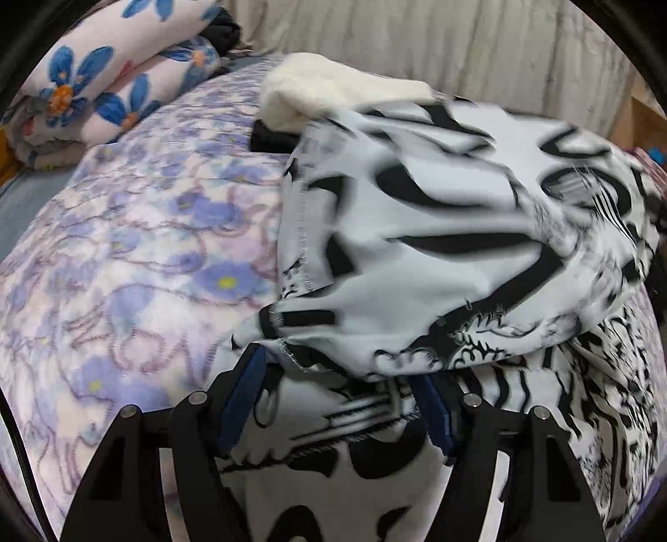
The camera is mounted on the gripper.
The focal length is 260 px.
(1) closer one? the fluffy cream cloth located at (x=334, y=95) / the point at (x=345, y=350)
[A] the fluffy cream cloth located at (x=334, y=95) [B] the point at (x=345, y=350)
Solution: [B]
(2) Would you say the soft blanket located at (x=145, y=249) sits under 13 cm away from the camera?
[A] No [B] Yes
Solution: [A]
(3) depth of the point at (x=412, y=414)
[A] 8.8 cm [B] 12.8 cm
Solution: [B]
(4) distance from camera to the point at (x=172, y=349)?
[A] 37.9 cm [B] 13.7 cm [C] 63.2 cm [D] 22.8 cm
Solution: [B]
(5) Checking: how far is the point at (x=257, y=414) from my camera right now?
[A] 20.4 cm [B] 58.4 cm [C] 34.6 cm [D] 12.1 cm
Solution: [D]
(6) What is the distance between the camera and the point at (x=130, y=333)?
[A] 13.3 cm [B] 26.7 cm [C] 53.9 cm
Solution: [A]
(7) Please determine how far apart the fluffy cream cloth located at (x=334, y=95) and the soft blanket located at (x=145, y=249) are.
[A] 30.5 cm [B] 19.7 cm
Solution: [A]
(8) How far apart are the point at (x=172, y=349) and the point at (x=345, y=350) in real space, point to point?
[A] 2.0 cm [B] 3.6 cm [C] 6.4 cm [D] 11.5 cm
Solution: [D]
